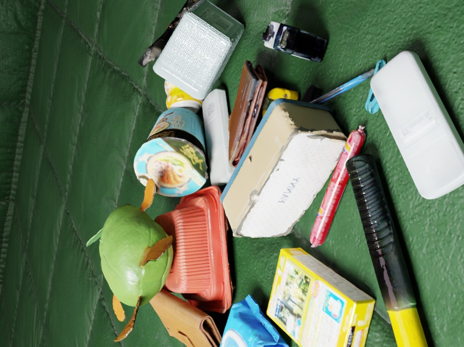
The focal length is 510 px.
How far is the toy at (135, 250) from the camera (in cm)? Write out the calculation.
Edges: (151, 179), (115, 341)
Physical span across the view ≈ 24.0 cm
Span in pixels = √((151 - 115)² + (341 - 179)²) = 166 px
Depth = focal length · physical span / span in pixels = 510 · 24.0 / 166 = 73.7 cm
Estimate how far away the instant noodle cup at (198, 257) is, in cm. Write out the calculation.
Edges: (202, 188), (221, 313)
Physical span across the view ≈ 19.4 cm
Span in pixels = √((221 - 202)² + (313 - 188)²) = 126 px
Depth = focal length · physical span / span in pixels = 510 · 19.4 / 126 = 78.5 cm
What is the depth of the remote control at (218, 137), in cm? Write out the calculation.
Edges: (213, 89), (223, 185)
Physical span across the view ≈ 15.0 cm
Span in pixels = √((223 - 213)² + (185 - 89)²) = 97 px
Depth = focal length · physical span / span in pixels = 510 · 15.0 / 97 = 78.9 cm
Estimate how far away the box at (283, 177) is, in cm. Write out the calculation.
Edges: (318, 104), (246, 237)
Physical span across the view ≈ 17.4 cm
Span in pixels = √((318 - 246)² + (237 - 104)²) = 151 px
Depth = focal length · physical span / span in pixels = 510 · 17.4 / 151 = 58.8 cm
